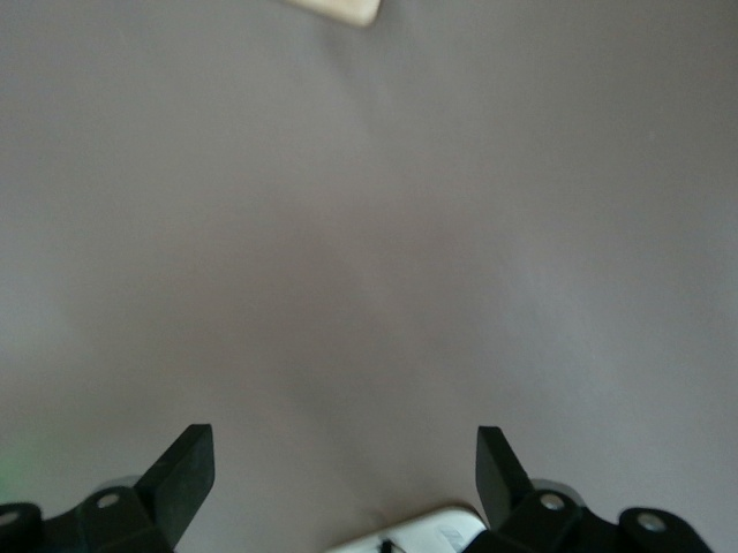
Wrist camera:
Of point (572, 293) and point (610, 48), which sits deeper in the scene?
Answer: point (572, 293)
What's the z-distance of point (198, 362) from the camera, in mm? Number only.
Answer: 488
How far away from the viewer does point (322, 293) sit, in mm? Number only.
Answer: 453
How far is point (209, 169) from where the picture was taken, in mm? Number only.
Answer: 421
i need the depth for point (369, 220)
Measure in mm. Number only.
Answer: 427
Camera distance of point (87, 235), in mm? Number only.
Answer: 449
